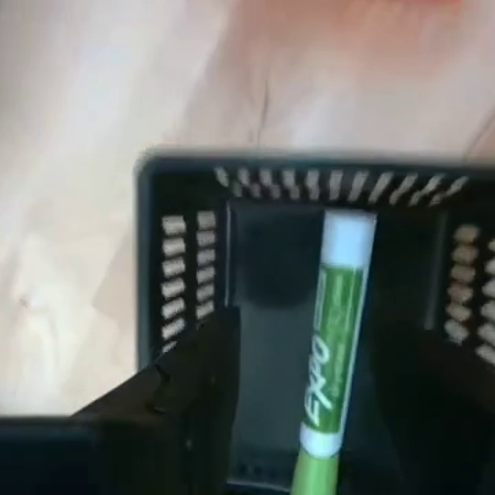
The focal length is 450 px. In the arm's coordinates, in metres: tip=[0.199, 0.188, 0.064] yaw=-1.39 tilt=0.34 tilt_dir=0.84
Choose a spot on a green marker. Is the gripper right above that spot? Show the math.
Green marker: at (348, 234)
Spot straight below the gripper: (324, 297)
Error right in the picture: about 0.008 m
Error up in the picture: about 0.022 m
Picture right, in the arm's axes = (cos(yaw), sin(yaw)) = (cos(-1.39), sin(-1.39)) = (0.180, -0.984)
Picture up, in the arm's axes = (-sin(yaw), cos(yaw)) = (0.984, 0.180)
Move = error right * picture right + error up * picture up = 0.008 * (0.180, -0.984) + 0.022 * (0.984, 0.180) = (0.023, -0.004) m
Goal = tip + move = (0.199, 0.188) + (0.023, -0.004) = (0.222, 0.184) m
Length of the move = sqrt(0.023^2 + (-0.004)^2) = 0.023 m
Lined up (within 0.02 m)? 0.023 >= 0.02, so no
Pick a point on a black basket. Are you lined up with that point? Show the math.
Black basket: at (231, 208)
Spot straight below the gripper: (324, 297)
Error right in the picture: about -0.038 m
Error up in the picture: about 0.030 m
Picture right, in the arm's axes = (cos(yaw), sin(yaw)) = (cos(-1.39), sin(-1.39)) = (0.180, -0.984)
Picture up, in the arm's axes = (-sin(yaw), cos(yaw)) = (0.984, 0.180)
Move = error right * picture right + error up * picture up = -0.038 * (0.180, -0.984) + 0.030 * (0.984, 0.180) = (0.023, 0.043) m
Goal = tip + move = (0.199, 0.188) + (0.023, 0.043) = (0.222, 0.231) m
Length of the move = sqrt(0.023^2 + 0.043^2) = 0.049 m
Lined up (within 0.02 m)? 0.049 >= 0.02, so no
